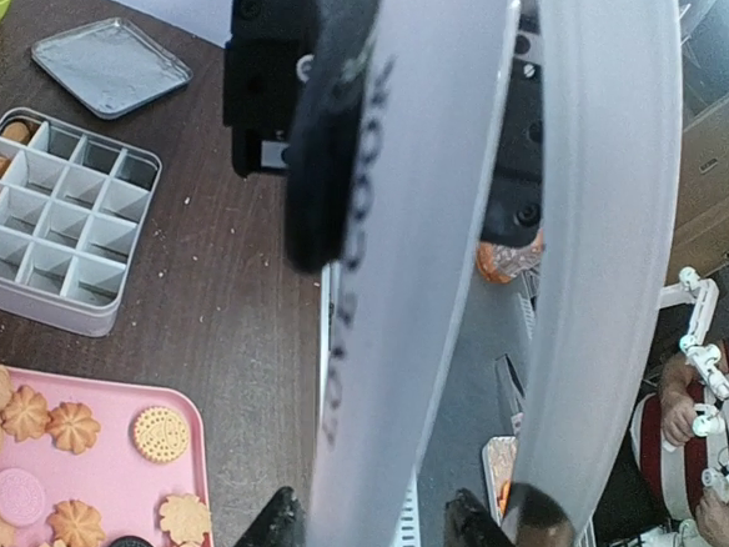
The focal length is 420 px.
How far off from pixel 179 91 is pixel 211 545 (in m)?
0.556

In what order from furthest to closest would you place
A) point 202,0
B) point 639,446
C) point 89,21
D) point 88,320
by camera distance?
point 639,446
point 202,0
point 89,21
point 88,320

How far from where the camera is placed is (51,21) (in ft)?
1.410

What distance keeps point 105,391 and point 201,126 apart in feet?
1.208

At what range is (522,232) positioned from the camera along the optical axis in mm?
114

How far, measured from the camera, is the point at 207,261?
1.403 ft

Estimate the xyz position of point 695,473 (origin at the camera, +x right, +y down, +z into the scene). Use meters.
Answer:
(0.728, 0.431, 0.649)

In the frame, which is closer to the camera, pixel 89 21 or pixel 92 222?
pixel 92 222

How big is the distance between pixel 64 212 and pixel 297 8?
1.059 feet

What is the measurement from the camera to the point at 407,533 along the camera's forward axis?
1.301 feet

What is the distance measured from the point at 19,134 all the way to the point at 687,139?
3122 millimetres

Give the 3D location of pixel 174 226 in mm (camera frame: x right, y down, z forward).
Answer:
(-205, -52, 422)

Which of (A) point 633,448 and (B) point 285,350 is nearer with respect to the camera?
(B) point 285,350

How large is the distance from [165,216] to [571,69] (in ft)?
1.461

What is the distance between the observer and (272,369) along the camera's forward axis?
16.28 inches

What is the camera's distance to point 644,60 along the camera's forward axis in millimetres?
45

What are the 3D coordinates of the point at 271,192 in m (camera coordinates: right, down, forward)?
(-0.122, -0.106, 0.539)

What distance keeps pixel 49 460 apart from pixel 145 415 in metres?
0.092

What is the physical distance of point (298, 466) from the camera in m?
0.374

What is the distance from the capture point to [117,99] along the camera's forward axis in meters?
0.445

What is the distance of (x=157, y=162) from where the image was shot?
0.378m

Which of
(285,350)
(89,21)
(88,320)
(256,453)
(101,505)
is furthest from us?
(89,21)
